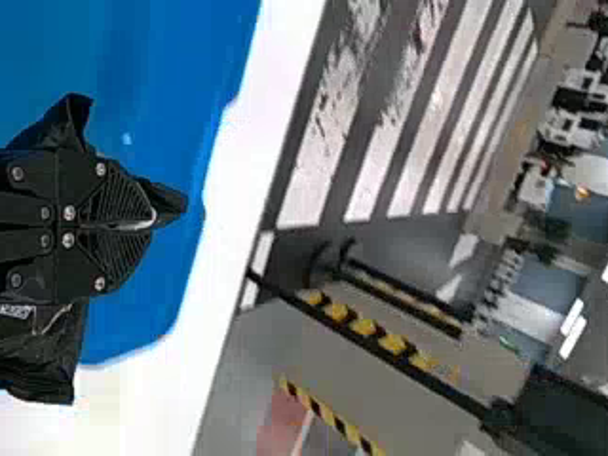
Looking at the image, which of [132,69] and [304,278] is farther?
[304,278]

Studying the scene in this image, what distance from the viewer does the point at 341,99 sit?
2027 mm

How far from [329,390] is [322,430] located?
185.8cm

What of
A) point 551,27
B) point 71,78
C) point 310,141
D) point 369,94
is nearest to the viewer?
point 71,78

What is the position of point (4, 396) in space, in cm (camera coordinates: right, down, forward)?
(-24.3, 13.7, 31.8)

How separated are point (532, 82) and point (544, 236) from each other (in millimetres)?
7239

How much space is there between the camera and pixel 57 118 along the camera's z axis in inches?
5.89

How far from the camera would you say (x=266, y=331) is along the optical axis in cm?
234.8

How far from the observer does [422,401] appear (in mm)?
2247

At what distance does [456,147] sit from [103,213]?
14.283 ft

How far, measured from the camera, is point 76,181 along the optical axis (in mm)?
139

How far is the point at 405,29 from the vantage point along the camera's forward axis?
2274mm

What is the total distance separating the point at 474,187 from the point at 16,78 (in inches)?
234.70

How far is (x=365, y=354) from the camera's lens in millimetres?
2414

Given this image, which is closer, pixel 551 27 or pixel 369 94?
pixel 369 94

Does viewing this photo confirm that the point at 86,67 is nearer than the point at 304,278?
Yes

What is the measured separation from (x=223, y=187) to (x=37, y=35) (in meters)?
0.219

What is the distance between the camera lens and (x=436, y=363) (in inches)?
88.34

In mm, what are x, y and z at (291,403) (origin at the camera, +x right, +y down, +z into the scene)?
(-97, 1341, 3128)

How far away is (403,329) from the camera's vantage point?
2485mm

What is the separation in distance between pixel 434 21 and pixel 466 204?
3.616 meters

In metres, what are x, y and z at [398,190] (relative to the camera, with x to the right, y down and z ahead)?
(0.724, -0.288, 3.235)

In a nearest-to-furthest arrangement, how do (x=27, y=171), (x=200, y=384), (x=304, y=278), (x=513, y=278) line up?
1. (x=27, y=171)
2. (x=200, y=384)
3. (x=304, y=278)
4. (x=513, y=278)
